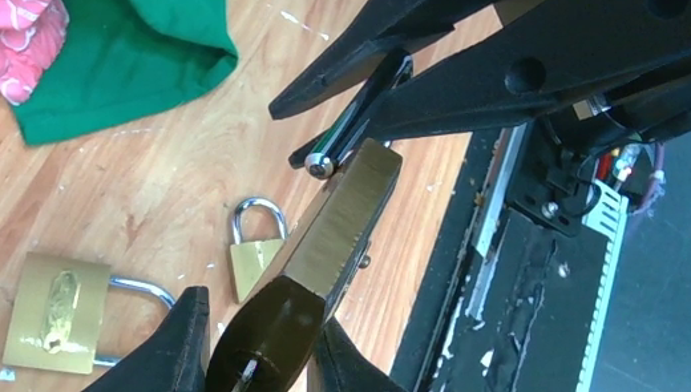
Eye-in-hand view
Prompt: Determine whether the spot at (x=96, y=84) is positioned farther from the camera than the spot at (x=491, y=56).
Response: Yep.

Prompt: How far does the spot at (x=498, y=364) lie from the point of view of this shot? (in centimeters)
Response: 43.9 cm, roughly.

Prompt: Determine the distance from the spot at (x=250, y=375) to the spot at (x=498, y=364). (in centimeters)
Response: Somewhere around 37.6 cm.

Prompt: how far behind the spot at (x=250, y=375), depth-wise, is the spot at (x=510, y=382)? (in centimeters)
Response: by 33.8 cm

Prompt: is the spot at (x=101, y=239) closer than 80 cm to the camera
Response: Yep.

